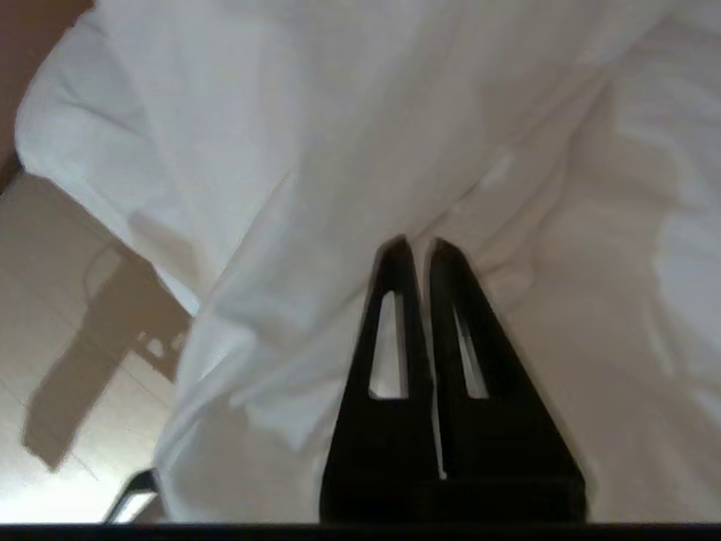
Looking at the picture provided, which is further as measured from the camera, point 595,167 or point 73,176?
point 73,176

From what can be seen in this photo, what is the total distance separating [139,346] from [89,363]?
137 millimetres

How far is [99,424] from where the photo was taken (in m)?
1.111

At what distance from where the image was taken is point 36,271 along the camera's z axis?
1274 mm

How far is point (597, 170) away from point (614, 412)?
5.98 inches

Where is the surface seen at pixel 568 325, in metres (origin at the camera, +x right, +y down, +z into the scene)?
(0.127, 0.034, 0.290)

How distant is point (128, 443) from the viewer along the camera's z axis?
107.7 centimetres

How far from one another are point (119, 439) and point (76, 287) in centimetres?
39.6

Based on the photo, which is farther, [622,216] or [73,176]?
[73,176]

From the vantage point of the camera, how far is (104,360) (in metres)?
1.148

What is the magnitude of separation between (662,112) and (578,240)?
0.334 feet

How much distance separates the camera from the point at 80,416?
3.708 feet

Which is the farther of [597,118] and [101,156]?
[101,156]

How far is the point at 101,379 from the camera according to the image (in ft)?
3.735

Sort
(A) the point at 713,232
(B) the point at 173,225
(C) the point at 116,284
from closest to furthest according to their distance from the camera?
(A) the point at 713,232
(B) the point at 173,225
(C) the point at 116,284

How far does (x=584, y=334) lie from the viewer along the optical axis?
287 mm

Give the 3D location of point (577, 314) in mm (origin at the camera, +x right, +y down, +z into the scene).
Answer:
(134, 27, 292)

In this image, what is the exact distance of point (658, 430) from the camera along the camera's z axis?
9.95 inches

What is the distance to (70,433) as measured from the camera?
1128 mm

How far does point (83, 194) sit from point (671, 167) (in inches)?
19.04

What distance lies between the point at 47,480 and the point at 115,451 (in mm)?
187

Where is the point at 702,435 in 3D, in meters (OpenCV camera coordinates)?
(0.187, 0.090, 0.253)

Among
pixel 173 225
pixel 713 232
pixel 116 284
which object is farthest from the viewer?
pixel 116 284
